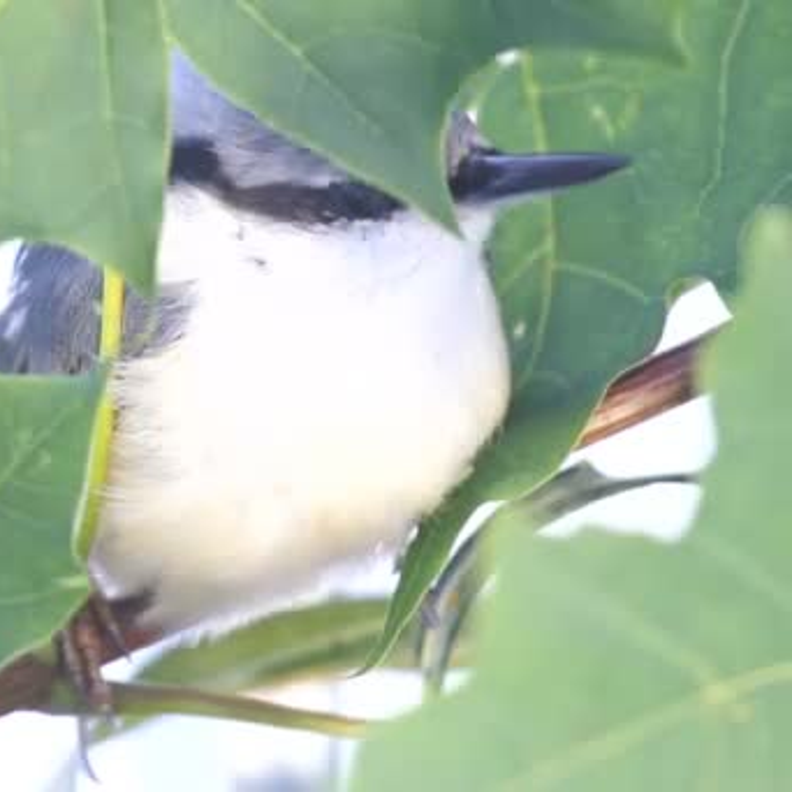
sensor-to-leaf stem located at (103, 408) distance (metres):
0.330
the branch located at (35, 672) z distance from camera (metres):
0.387
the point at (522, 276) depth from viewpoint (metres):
0.395
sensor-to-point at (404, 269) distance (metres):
0.419
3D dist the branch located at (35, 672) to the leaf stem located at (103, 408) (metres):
0.066
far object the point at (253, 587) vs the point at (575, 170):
point at (253, 587)
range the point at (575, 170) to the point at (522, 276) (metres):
0.024
